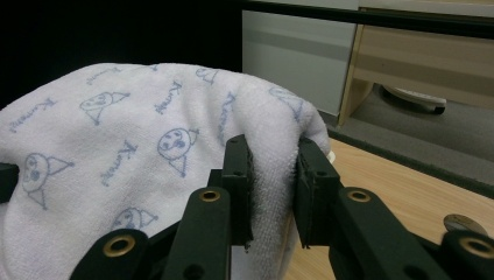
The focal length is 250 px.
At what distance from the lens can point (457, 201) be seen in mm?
384

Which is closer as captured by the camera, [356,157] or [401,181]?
[401,181]

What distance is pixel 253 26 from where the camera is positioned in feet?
4.903

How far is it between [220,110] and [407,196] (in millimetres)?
387

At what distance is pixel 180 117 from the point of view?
0.459 ft

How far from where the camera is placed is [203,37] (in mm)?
1165

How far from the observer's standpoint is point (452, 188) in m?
0.403

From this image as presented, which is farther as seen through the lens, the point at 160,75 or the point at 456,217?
the point at 456,217

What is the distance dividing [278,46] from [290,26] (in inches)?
5.26

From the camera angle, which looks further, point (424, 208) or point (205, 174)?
point (424, 208)

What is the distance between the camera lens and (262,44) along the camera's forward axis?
5.008 ft

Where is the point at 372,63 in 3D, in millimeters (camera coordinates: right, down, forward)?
(626, -379, 1256)

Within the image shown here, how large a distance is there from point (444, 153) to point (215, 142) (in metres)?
1.575

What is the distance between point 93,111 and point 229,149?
0.313 feet

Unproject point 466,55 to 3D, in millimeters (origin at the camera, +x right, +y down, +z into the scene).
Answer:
(905, -347, 1035)

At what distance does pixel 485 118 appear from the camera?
5.037 ft

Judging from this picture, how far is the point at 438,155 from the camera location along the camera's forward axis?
1.290m
